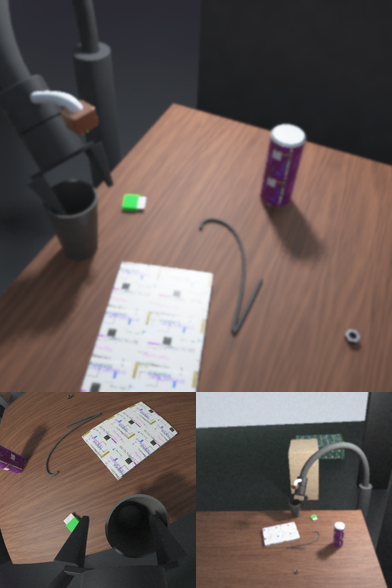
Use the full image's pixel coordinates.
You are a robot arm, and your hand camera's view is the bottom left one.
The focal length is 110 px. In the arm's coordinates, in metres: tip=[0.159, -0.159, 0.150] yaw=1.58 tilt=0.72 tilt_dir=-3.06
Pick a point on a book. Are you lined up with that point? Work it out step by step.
Book: at (129, 438)
Where the gripper would land if lowered vertically: (119, 512)
Error right in the image ≈ 0.023 m
Error up in the image ≈ 0.152 m
Image right, in the arm's axes = (cos(yaw), sin(yaw)) = (cos(1.58), sin(1.58)) = (-0.009, 1.000)
Image up, in the arm's axes = (-sin(yaw), cos(yaw)) = (-1.000, -0.009)
Move = error right × image right + error up × image up = 0.023 × (-0.009, 1.000) + 0.152 × (-1.000, -0.009) = (-0.152, 0.022) m
Target = tip + move = (0.159, -0.159) + (-0.152, 0.022) = (0.007, -0.137) m
Length of the move = √((-0.152)² + 0.022²) = 0.154 m
Lined up (within 0.02 m)? 0.154 ≥ 0.02, so no
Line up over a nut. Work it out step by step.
Nut: at (69, 397)
Where the gripper would land if lowered vertically: (119, 512)
Error right in the image ≈ -0.146 m
Error up in the image ≈ 0.347 m
Image right, in the arm's axes = (cos(yaw), sin(yaw)) = (cos(1.58), sin(1.58)) = (-0.009, 1.000)
Image up, in the arm's axes = (-sin(yaw), cos(yaw)) = (-1.000, -0.009)
Move = error right × image right + error up × image up = -0.146 × (-0.009, 1.000) + 0.347 × (-1.000, -0.009) = (-0.346, -0.149) m
Target = tip + move = (0.159, -0.159) + (-0.346, -0.149) = (-0.187, -0.308) m
Length of the move = √((-0.346)² + (-0.149)²) = 0.377 m
Lined up before the move (within 0.02 m)? 0.377 ≥ 0.02, so no
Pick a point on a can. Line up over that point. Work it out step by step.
Can: at (2, 457)
Where the gripper would land if lowered vertically: (119, 512)
Error right in the image ≈ -0.258 m
Error up in the image ≈ 0.111 m
Image right, in the arm's axes = (cos(yaw), sin(yaw)) = (cos(1.58), sin(1.58)) = (-0.009, 1.000)
Image up, in the arm's axes = (-sin(yaw), cos(yaw)) = (-1.000, -0.009)
Move = error right × image right + error up × image up = -0.258 × (-0.009, 1.000) + 0.111 × (-1.000, -0.009) = (-0.109, -0.259) m
Target = tip + move = (0.159, -0.159) + (-0.109, -0.259) = (0.050, -0.418) m
Length of the move = √((-0.109)² + (-0.259)²) = 0.281 m
Lined up before the move (within 0.02 m)? 0.281 ≥ 0.02, so no
